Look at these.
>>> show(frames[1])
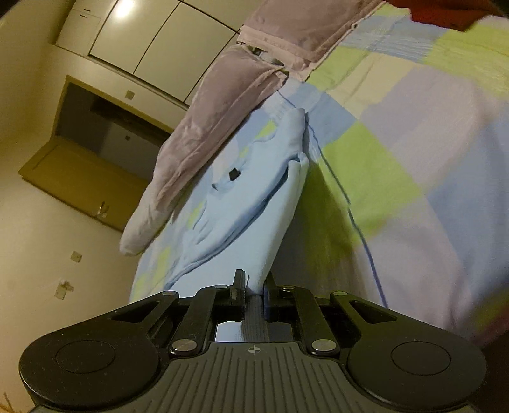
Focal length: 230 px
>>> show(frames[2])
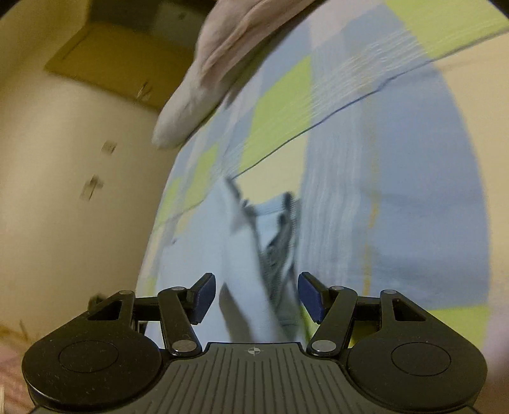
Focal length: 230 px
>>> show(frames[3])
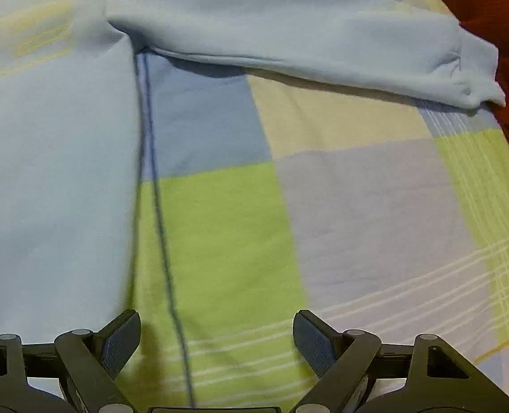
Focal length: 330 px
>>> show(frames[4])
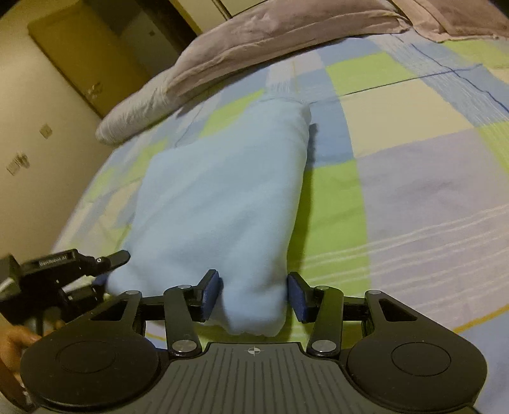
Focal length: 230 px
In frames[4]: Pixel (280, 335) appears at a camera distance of 12.3 centimetres.
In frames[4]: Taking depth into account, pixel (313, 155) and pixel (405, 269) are 15.4 centimetres apart.
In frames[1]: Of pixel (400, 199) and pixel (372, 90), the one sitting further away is pixel (372, 90).
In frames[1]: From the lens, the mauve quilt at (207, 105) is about 77.7 centimetres away.
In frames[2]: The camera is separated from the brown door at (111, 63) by 144.7 centimetres.
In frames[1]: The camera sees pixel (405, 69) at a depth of 23.4 centimetres.
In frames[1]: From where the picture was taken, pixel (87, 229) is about 185.7 centimetres away.
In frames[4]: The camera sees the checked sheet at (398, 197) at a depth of 14.7 centimetres.
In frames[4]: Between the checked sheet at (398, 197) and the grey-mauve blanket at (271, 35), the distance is 59.9 centimetres.
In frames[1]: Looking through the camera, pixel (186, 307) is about 8.2 centimetres away.
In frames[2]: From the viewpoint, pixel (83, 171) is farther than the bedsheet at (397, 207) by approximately 126.9 centimetres.
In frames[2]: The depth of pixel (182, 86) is 74.9 centimetres.
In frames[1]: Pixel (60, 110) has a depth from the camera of 194.1 centimetres.
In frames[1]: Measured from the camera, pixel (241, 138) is 71.7 centimetres away.
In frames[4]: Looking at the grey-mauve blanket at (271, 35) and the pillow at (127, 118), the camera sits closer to the grey-mauve blanket.
